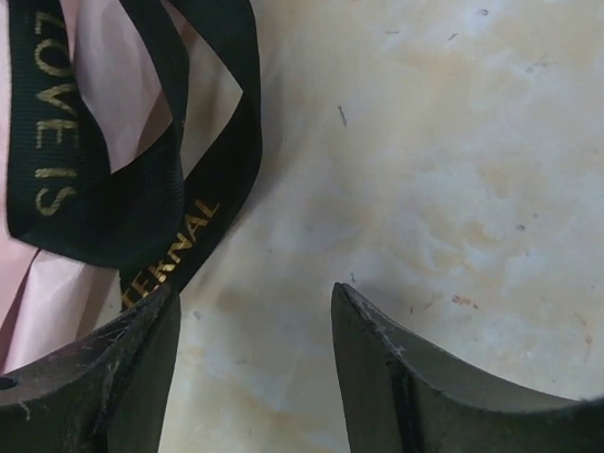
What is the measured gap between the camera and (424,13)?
0.162 metres

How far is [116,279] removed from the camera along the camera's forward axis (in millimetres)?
169

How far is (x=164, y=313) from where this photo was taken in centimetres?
12.0

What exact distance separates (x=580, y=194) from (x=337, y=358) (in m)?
0.090

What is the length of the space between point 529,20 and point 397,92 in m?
0.047

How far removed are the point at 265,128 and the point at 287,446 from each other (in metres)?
0.108

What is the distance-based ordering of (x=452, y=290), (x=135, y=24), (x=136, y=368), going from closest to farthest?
(x=136, y=368) → (x=135, y=24) → (x=452, y=290)

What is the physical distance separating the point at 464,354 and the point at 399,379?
80 mm

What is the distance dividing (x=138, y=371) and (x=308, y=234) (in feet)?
0.262

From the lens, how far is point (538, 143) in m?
0.154

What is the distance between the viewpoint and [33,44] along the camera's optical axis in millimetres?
112

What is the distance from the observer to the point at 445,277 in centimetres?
15.4

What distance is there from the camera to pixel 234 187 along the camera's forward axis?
16.4 centimetres

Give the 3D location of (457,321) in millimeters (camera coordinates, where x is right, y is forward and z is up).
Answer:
(48, 152, -30)

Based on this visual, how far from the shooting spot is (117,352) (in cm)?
8.7

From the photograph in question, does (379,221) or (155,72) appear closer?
(155,72)

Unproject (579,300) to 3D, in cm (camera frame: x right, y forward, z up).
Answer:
(8.3, 14.8, -2.2)

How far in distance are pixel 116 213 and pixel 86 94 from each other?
3.4 centimetres

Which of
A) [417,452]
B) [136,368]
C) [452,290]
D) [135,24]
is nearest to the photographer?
[417,452]

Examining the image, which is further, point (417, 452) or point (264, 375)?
point (264, 375)

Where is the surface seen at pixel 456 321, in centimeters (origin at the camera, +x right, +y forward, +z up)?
(4.8, 15.2, -3.0)

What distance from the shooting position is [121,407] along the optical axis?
0.084m
